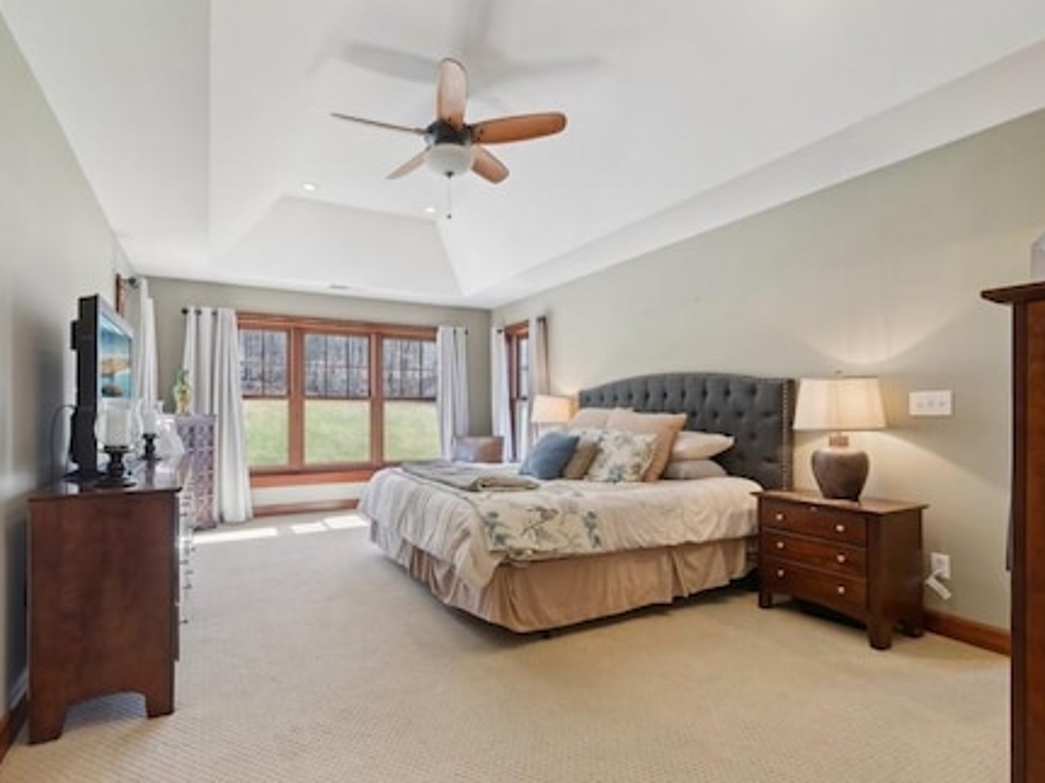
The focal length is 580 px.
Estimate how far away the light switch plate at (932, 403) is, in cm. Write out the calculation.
Endpoints: (908, 403), (952, 403)
Physical size: about 22.4 cm
Size in pixels = 952 - 908 = 44 px
Distance from the camera = focal length * physical size / size in pixels = 580 * 22.4 / 44 = 295.3 cm
